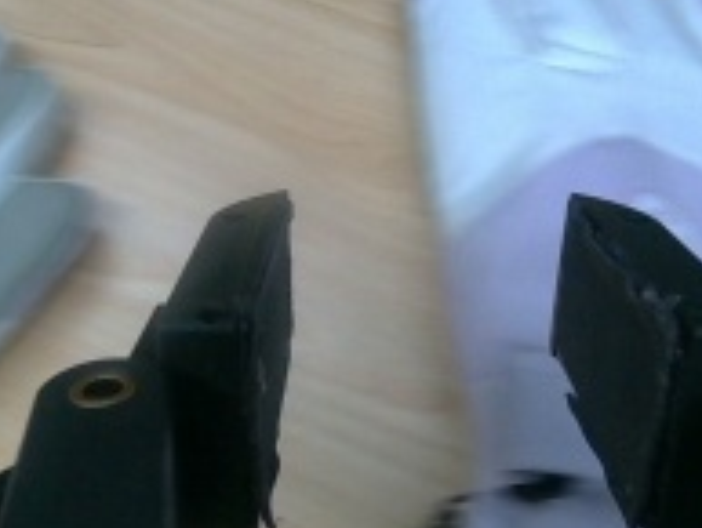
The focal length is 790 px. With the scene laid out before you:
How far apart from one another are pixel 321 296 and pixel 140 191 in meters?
0.07

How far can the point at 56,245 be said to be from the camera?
20.7 cm

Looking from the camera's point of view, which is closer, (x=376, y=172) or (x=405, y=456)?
(x=405, y=456)

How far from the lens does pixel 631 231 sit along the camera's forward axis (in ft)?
0.31

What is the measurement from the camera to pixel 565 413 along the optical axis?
169mm

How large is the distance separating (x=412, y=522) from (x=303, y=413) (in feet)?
0.13

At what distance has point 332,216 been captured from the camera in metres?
0.23

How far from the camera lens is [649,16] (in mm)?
230

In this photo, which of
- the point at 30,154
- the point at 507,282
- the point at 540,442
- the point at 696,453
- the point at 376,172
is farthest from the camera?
the point at 376,172

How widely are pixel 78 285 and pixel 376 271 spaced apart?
0.08 metres

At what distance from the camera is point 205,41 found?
10.40 inches

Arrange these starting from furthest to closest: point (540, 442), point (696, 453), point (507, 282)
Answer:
point (507, 282), point (540, 442), point (696, 453)

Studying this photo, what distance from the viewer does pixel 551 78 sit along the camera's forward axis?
0.702 ft

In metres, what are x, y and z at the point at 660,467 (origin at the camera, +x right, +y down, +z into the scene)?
(0.031, 0.020, 0.080)

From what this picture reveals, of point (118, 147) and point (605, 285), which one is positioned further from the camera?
point (118, 147)

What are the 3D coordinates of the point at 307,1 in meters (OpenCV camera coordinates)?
(-0.015, -0.093, 0.275)

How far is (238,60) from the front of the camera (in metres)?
0.26

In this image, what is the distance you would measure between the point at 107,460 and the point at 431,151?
0.577ft

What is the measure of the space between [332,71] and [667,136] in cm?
10.9

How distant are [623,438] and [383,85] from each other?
19.0 centimetres

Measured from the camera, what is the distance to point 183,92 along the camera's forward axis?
254mm

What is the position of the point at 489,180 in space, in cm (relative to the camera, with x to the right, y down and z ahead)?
(3.6, -2.2, 20.6)

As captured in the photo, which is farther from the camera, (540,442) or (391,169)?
(391,169)
